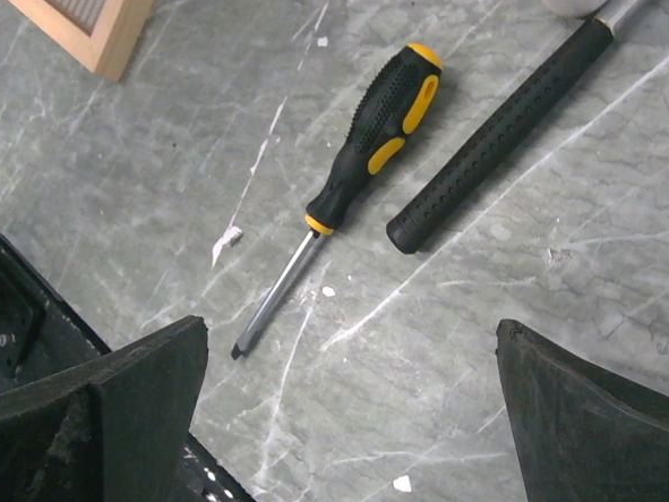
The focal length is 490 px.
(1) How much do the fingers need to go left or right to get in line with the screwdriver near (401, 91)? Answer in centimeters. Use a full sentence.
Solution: For the fingers to line up with the screwdriver near (401, 91), the hand should shift 2.0 centimeters to the right.
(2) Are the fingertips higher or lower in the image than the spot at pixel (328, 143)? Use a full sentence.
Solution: The fingertips are lower in the image.
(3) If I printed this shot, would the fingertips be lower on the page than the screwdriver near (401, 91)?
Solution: Yes.
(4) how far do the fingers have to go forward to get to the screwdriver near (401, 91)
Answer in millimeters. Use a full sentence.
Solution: In the pointing direction, the distance still to close between the jaws and the screwdriver near (401, 91) is 126 millimeters.
